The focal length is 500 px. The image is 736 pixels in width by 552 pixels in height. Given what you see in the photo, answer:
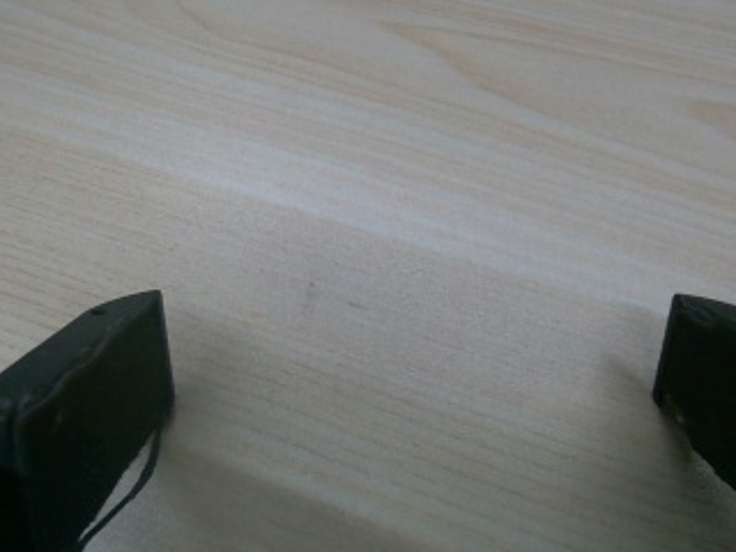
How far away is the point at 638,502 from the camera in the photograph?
9.3 centimetres

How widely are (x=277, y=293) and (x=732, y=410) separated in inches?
3.32

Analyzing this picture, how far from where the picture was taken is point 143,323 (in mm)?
74

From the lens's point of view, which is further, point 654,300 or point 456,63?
point 456,63

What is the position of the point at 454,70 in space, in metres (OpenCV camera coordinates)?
(0.024, -0.058, 0.139)

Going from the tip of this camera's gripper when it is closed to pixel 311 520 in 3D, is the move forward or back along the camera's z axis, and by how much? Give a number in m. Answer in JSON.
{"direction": "back", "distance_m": 0.020}

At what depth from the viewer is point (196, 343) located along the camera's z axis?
0.349ft

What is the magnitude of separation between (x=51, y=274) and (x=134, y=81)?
6.0 cm

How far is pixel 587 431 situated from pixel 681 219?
0.192 ft

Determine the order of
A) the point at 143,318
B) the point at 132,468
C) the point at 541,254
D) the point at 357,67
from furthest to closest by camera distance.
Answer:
1. the point at 357,67
2. the point at 541,254
3. the point at 132,468
4. the point at 143,318

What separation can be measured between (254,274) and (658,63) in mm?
126

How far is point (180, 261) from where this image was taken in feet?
0.377

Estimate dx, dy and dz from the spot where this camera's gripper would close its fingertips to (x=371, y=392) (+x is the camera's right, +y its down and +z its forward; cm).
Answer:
(-0.8, 1.7, -1.0)

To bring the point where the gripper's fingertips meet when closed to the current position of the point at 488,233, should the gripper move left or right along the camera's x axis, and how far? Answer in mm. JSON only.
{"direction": "right", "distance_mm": 20}

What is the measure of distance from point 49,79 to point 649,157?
0.164m

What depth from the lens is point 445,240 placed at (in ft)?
0.385

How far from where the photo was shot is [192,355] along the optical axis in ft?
0.346

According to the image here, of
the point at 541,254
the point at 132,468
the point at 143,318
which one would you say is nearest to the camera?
the point at 143,318

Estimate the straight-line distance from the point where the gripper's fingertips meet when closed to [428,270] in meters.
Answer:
0.009

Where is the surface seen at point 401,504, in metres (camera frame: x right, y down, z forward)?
(0.006, 0.043, 0.093)

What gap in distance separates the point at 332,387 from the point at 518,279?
4.8 cm

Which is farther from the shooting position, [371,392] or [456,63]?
[456,63]

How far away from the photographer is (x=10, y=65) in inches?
5.57

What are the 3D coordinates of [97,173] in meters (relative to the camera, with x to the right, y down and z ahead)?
(-0.068, -0.026, 0.125)

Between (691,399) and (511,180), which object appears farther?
(511,180)

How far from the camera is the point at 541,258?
11.5 centimetres

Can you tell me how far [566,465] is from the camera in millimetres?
96
